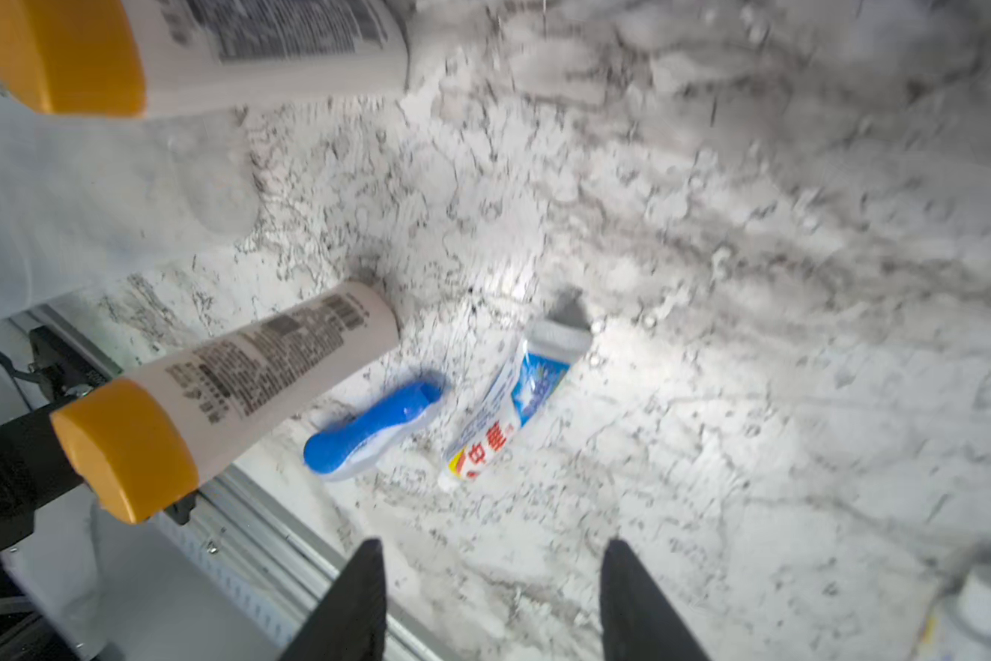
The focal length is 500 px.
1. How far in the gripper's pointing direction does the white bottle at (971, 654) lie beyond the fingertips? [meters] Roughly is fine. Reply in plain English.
About 0.03 m, forward only.
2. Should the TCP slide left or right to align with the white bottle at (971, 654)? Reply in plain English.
Should be right.
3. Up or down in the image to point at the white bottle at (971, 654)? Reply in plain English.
Down, toward the white bottle at (971, 654).
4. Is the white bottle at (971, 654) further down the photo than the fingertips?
Yes.
